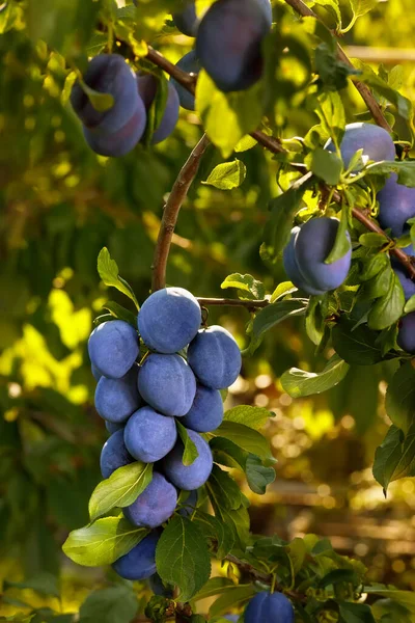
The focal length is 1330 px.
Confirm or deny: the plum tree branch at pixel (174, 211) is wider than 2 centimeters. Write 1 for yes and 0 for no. 0
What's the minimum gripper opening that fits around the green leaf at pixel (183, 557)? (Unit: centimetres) 3.3
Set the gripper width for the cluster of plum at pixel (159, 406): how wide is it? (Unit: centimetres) 7.8
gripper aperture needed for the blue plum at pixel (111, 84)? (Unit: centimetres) 3.8
